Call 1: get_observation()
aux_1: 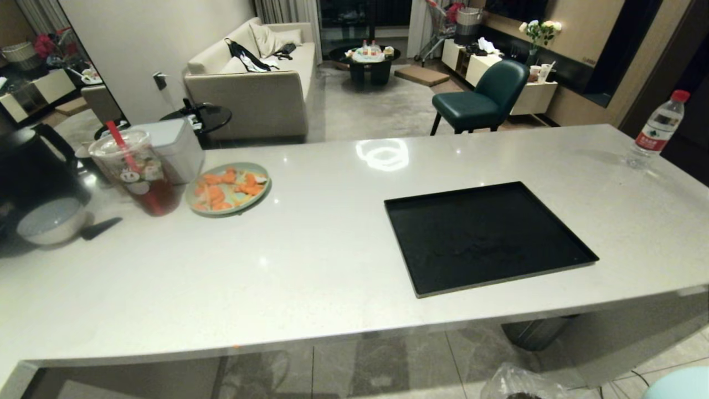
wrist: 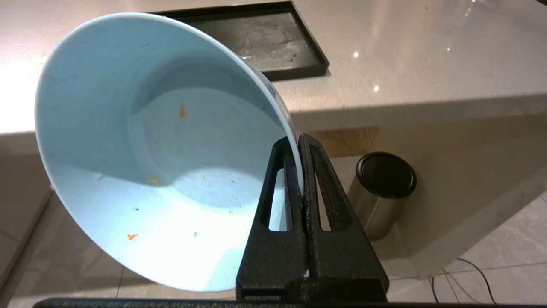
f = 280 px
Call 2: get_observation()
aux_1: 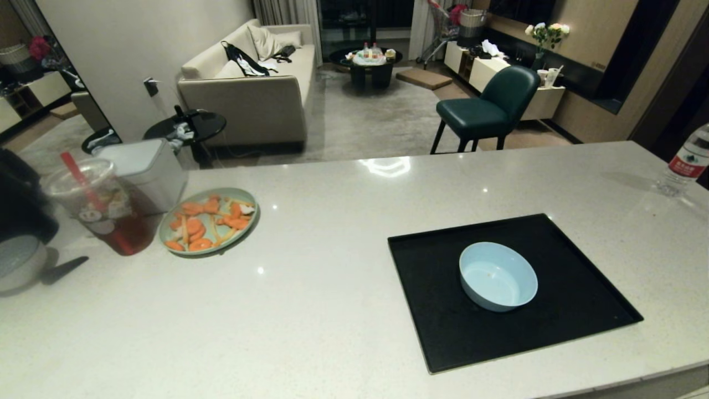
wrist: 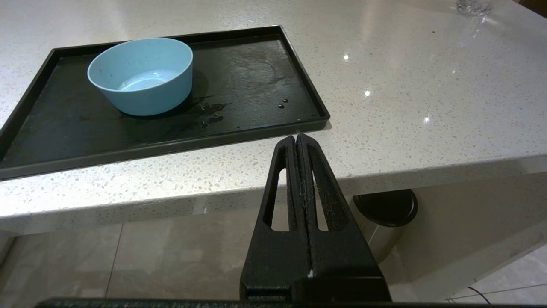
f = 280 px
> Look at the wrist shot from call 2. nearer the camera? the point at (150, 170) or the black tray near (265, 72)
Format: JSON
{"answer": "point at (150, 170)"}
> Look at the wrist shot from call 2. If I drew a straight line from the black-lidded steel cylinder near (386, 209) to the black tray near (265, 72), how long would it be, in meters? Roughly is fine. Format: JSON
{"answer_m": 0.66}
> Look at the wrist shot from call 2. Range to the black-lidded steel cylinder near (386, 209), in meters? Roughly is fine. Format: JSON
{"answer_m": 0.86}
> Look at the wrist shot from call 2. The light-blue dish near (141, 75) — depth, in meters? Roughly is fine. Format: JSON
{"answer_m": 0.39}
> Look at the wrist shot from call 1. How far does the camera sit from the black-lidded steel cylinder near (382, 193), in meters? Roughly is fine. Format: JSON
{"answer_m": 0.91}
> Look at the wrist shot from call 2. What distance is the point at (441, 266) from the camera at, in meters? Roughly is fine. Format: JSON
{"answer_m": 0.83}
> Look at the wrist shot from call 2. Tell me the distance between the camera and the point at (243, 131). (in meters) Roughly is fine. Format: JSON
{"answer_m": 0.31}
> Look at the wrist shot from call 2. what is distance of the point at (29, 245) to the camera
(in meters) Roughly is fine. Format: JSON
{"answer_m": 1.10}
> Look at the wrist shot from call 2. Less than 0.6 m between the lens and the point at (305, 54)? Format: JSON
{"answer": true}
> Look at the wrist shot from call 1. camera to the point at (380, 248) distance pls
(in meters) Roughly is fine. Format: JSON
{"answer_m": 1.08}
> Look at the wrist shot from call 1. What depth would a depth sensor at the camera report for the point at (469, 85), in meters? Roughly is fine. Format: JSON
{"answer_m": 0.39}
